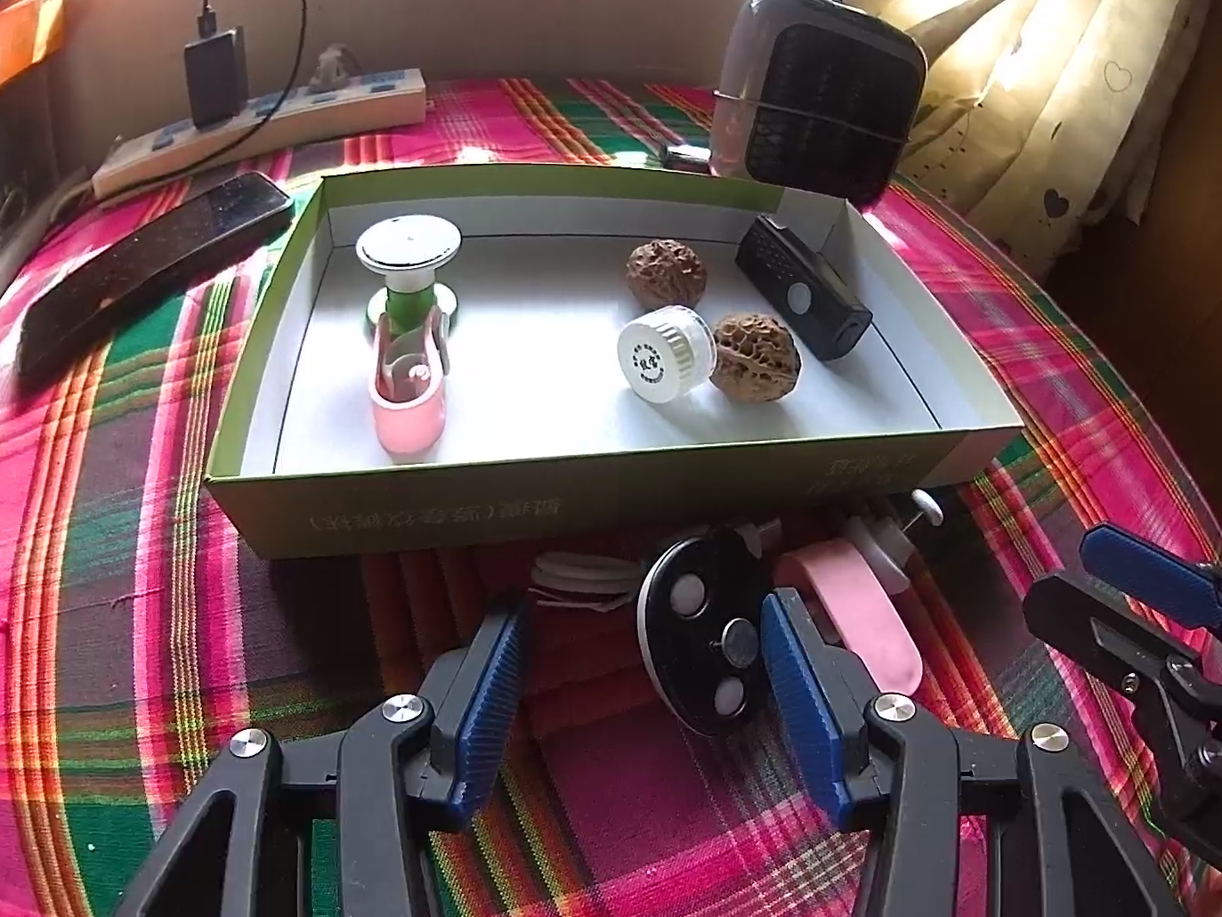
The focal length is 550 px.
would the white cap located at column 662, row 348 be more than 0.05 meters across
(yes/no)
no

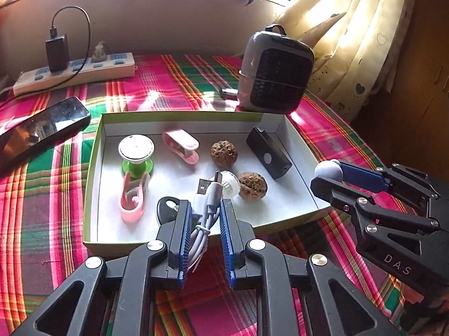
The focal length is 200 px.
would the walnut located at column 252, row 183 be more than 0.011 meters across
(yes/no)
yes

